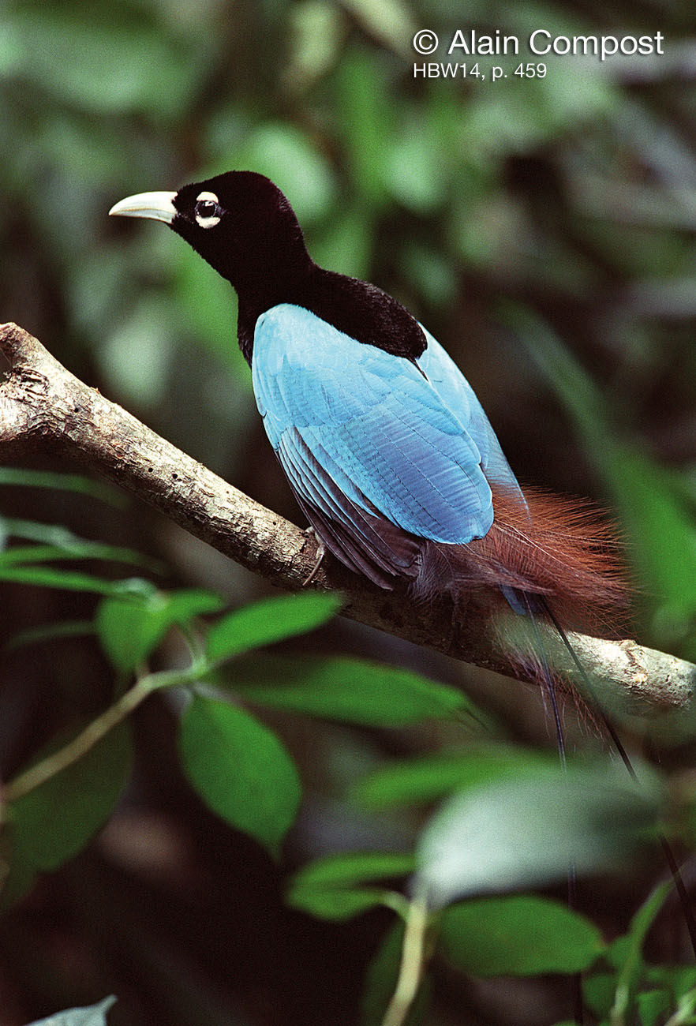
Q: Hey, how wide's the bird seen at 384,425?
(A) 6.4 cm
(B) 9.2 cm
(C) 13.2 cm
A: B
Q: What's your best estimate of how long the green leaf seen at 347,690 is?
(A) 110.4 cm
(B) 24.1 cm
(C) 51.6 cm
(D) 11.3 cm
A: D
